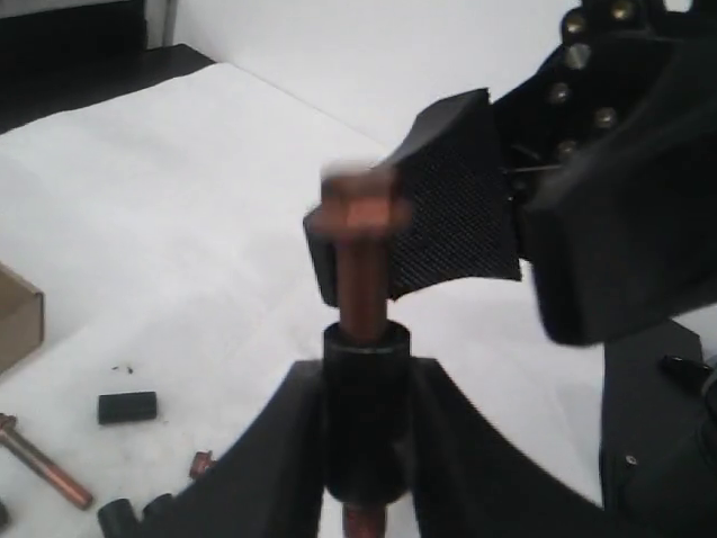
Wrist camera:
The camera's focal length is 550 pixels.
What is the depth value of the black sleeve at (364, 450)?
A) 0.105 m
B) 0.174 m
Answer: A)
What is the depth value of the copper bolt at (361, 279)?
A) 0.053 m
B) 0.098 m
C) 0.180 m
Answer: B)
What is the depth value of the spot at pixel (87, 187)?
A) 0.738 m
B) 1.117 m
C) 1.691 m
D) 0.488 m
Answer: D)
